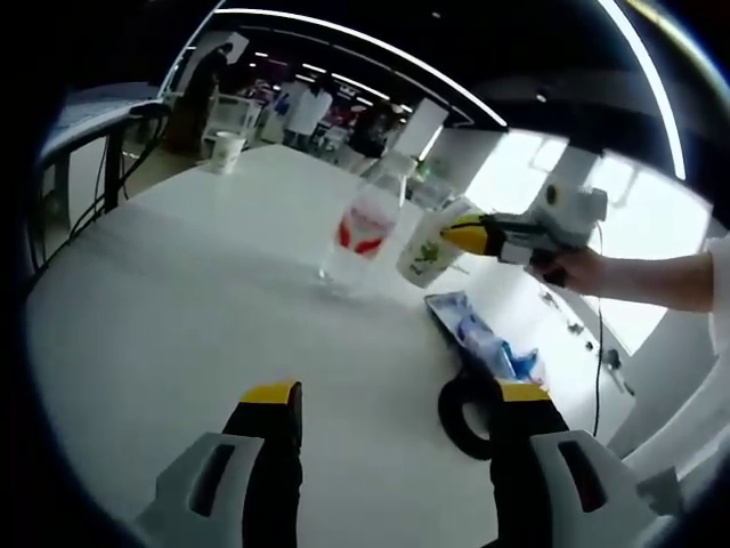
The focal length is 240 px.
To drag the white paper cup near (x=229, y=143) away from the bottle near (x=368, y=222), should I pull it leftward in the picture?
yes
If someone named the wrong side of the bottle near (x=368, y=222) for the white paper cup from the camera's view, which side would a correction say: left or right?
left
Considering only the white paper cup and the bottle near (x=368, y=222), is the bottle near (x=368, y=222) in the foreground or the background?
the foreground
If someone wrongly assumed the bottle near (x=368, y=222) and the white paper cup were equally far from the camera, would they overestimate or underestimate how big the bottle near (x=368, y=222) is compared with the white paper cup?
overestimate
